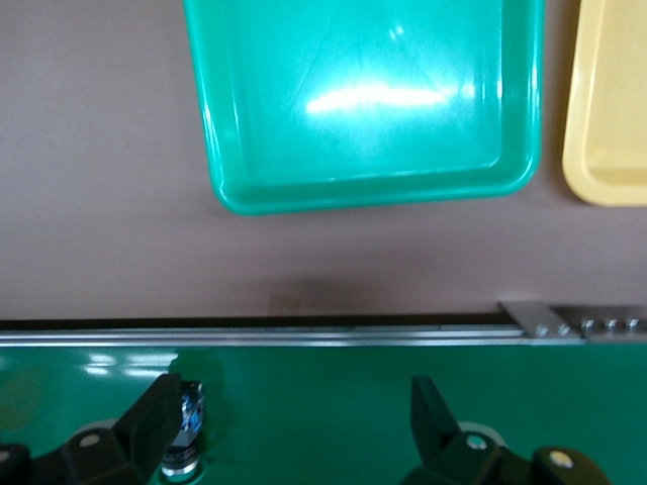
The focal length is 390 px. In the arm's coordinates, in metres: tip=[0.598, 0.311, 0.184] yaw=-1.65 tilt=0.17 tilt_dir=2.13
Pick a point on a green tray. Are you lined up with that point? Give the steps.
Green tray: at (349, 103)
Going straight down, the gripper lands at: (339, 267)
Error right in the picture ≈ 0.008 m
Error up in the picture ≈ 0.136 m
Picture right, in the arm's axes = (cos(yaw), sin(yaw)) = (cos(-1.65), sin(-1.65)) = (-0.079, -0.997)
Picture up, in the arm's axes = (-sin(yaw), cos(yaw)) = (0.997, -0.079)
Move = error right · picture right + error up · picture up = 0.008 · (-0.079, -0.997) + 0.136 · (0.997, -0.079) = (0.135, -0.019) m
New position = tip + move = (0.598, 0.311) + (0.135, -0.019) = (0.733, 0.292) m
Distance to move = √(0.135² + (-0.019)²) = 0.136 m
Lined up (within 0.02 m)? 0.136 ≥ 0.02, so no
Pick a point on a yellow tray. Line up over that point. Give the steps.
Yellow tray: at (605, 146)
Going straight down, the gripper lands at: (339, 267)
Error right in the picture ≈ 0.203 m
Error up in the picture ≈ 0.101 m
Picture right, in the arm's axes = (cos(yaw), sin(yaw)) = (cos(-1.65), sin(-1.65)) = (-0.079, -0.997)
Picture up, in the arm's axes = (-sin(yaw), cos(yaw)) = (0.997, -0.079)
Move = error right · picture right + error up · picture up = 0.203 · (-0.079, -0.997) + 0.101 · (0.997, -0.079) = (0.085, -0.210) m
New position = tip + move = (0.598, 0.311) + (0.085, -0.210) = (0.683, 0.101) m
Distance to move = √(0.085² + (-0.210)²) = 0.227 m
Lined up before the move (within 0.02 m)? 0.227 ≥ 0.02, so no
